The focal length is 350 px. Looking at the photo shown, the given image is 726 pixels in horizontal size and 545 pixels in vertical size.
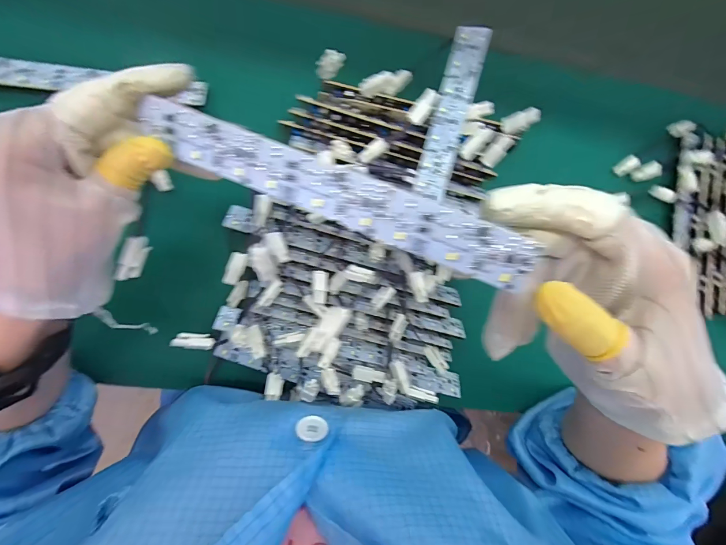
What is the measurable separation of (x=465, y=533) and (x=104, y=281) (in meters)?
0.229

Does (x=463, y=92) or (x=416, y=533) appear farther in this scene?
(x=463, y=92)

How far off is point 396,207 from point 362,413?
0.160 meters

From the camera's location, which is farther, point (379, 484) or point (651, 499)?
point (651, 499)

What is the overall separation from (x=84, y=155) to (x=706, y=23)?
3.132 ft

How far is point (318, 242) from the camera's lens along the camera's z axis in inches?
12.45

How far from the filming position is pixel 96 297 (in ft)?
0.637

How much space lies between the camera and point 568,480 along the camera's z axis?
28.2 cm

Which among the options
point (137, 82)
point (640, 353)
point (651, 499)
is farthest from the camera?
point (651, 499)

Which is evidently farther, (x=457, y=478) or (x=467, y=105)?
(x=467, y=105)

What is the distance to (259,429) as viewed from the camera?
0.214 meters

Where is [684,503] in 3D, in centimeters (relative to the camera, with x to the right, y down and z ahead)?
(22.4, 16.1, 24.2)

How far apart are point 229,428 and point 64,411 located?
0.150 meters

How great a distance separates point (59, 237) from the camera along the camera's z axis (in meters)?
0.161

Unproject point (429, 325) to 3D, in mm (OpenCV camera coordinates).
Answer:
(63, 50, 327)

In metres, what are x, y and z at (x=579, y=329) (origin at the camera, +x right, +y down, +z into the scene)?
(0.084, 0.022, 0.134)

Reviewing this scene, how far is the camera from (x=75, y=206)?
0.158 m

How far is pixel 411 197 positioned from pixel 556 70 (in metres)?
0.455

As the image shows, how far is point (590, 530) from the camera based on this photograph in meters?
0.265

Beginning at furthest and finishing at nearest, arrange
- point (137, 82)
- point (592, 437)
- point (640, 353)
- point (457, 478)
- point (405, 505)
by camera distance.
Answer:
point (592, 437)
point (457, 478)
point (405, 505)
point (137, 82)
point (640, 353)

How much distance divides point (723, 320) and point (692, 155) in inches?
7.35

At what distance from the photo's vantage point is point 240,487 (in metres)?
0.184

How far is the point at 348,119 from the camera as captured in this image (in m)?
0.303
